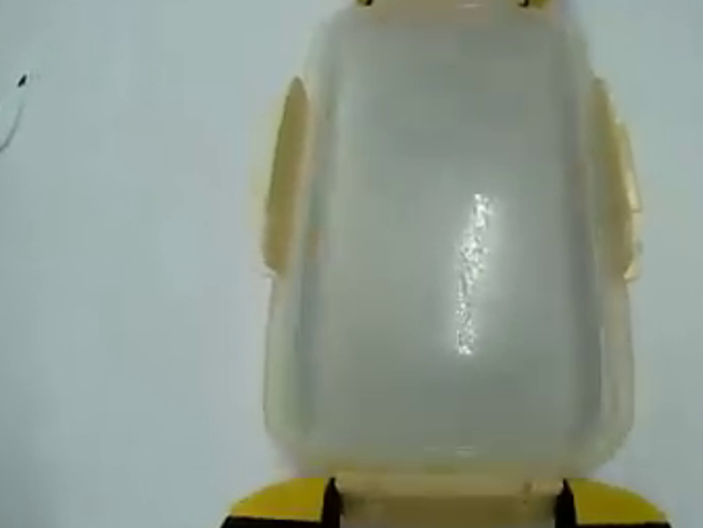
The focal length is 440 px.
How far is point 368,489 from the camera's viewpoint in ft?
0.352

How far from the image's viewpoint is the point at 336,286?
5.63 inches

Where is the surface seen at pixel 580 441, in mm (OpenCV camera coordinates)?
(70, 56, 117)

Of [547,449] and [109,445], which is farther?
[109,445]

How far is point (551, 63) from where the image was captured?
0.158m

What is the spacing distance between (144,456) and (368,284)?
0.393ft

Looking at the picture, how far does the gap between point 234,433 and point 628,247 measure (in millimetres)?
159

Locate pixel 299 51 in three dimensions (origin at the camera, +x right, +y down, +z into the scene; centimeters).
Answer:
(-2.8, -9.6, 18.6)

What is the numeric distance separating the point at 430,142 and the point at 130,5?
236 millimetres

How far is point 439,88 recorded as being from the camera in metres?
0.160

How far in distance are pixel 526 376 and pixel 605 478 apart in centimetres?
5.2

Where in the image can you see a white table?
(61, 303)

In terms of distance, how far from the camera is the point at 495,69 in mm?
159

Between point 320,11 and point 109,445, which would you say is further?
point 320,11

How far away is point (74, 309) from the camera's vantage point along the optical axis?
18.1cm

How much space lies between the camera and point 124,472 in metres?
0.159

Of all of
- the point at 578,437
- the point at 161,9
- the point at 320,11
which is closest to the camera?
the point at 578,437

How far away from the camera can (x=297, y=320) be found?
144 mm
